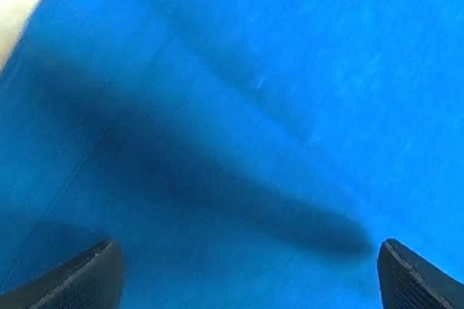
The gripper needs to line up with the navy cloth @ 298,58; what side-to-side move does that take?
Right: 1.5 cm
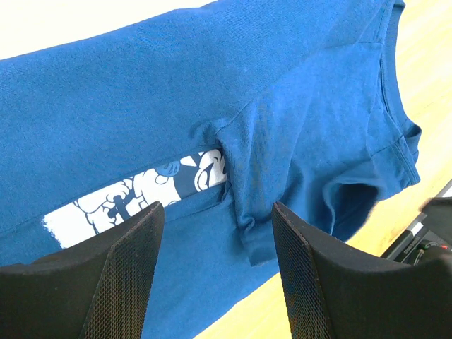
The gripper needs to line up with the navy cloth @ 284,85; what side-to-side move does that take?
Right: 5.0 cm
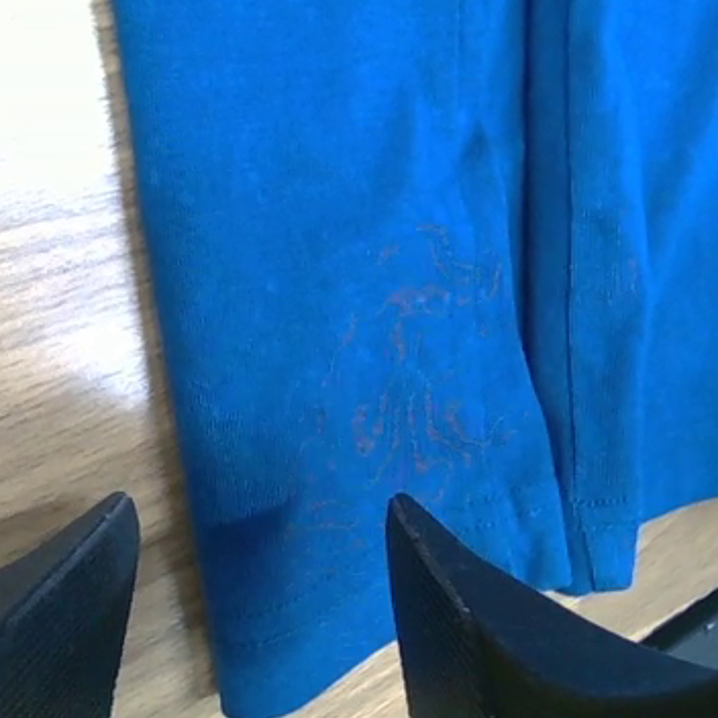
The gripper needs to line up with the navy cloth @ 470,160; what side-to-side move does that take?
Right: 4.8 cm
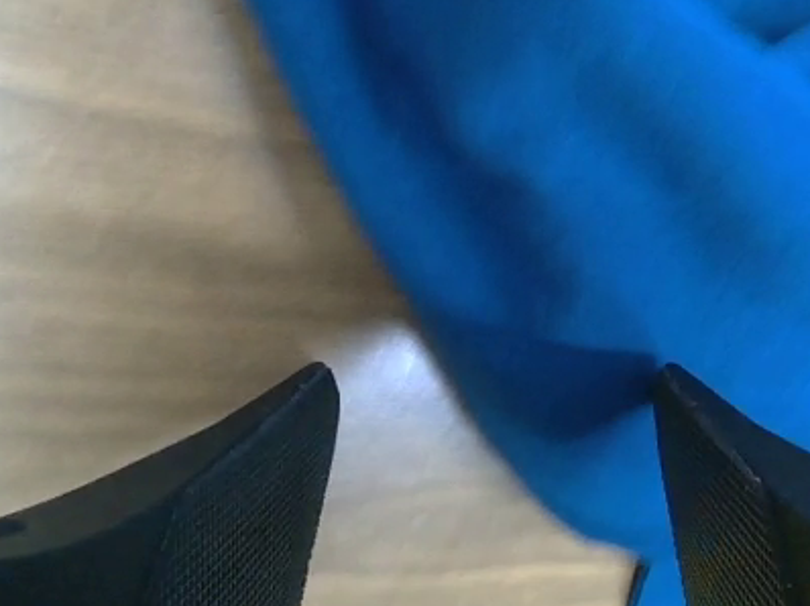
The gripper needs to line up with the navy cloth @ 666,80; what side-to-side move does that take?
Right: 3.1 cm
